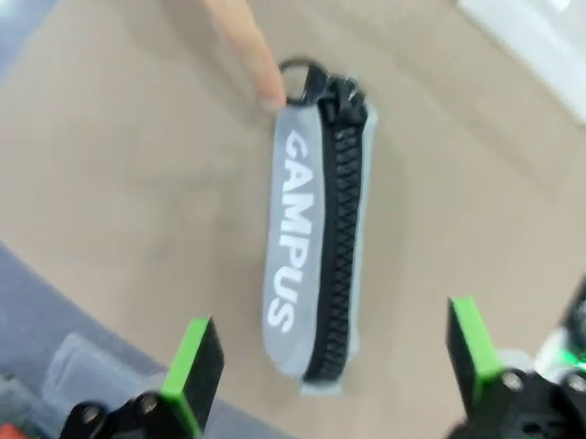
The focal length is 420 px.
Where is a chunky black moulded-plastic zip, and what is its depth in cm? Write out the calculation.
Pixel: (338, 97)
Opposite edges: (326, 74), (341, 372)
Size in the image = √((341 - 326)² + (372 - 74)²) = 298 px
Physical size ≈ 19.9 cm
Distance from the camera = focal length · physical size / size in the image = 420 · 19.9 / 298 = 28.0 cm
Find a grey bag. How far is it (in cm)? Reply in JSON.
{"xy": [325, 128], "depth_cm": 25.4}
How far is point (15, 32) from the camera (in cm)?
113.9
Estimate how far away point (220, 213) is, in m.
0.332
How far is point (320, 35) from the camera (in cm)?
33.9
